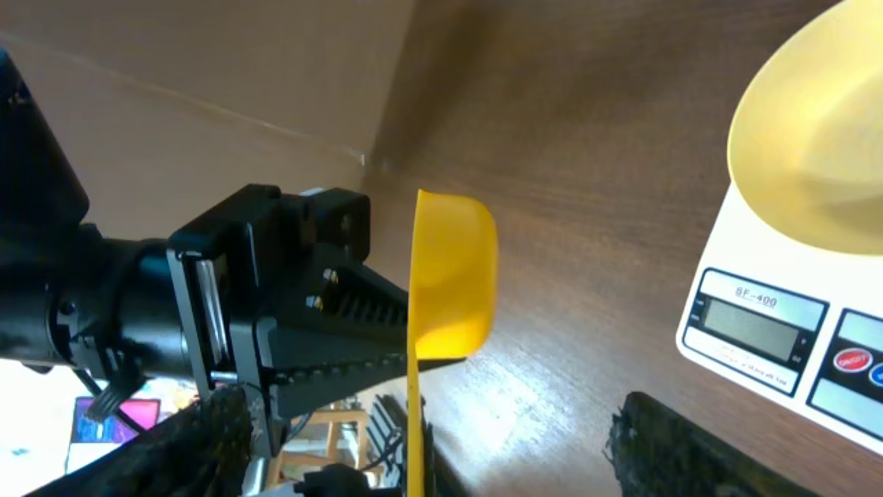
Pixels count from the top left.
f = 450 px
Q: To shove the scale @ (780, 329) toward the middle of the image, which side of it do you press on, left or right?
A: right
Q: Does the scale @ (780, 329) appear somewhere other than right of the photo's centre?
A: no
